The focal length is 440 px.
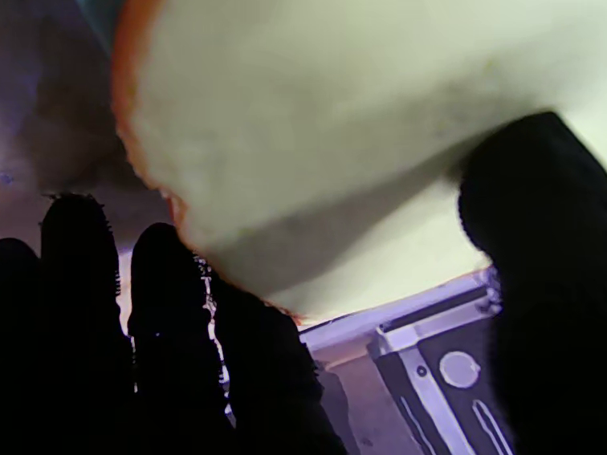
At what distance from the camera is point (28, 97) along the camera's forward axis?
0.077 metres

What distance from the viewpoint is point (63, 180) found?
99 mm

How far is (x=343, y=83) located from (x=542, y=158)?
31mm

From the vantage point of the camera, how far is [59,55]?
72 millimetres

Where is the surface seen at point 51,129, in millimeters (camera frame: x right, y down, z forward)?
(-53, -21, 85)

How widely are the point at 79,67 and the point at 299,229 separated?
0.168 feet

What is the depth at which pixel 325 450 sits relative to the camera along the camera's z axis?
93 millimetres

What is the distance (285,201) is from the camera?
0.078 metres

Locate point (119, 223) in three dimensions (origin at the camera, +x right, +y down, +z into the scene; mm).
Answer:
(-55, -1, 123)

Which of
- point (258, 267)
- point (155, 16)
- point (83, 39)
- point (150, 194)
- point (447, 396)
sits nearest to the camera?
point (155, 16)

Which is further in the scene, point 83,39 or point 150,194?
point 150,194

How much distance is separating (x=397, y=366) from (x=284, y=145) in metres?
0.250

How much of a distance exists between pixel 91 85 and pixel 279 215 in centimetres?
4.5

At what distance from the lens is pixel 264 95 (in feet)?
0.198

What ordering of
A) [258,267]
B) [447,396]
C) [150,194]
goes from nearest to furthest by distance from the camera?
[258,267], [150,194], [447,396]

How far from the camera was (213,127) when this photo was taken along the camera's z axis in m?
0.062

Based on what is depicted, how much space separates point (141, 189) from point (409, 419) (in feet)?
0.767

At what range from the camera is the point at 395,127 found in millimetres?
72

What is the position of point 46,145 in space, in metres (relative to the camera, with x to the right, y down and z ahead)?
(-0.056, -0.018, 0.088)

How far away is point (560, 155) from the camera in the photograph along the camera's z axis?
70 millimetres

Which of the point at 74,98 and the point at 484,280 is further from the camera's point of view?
the point at 484,280

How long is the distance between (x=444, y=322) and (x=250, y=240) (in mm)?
232
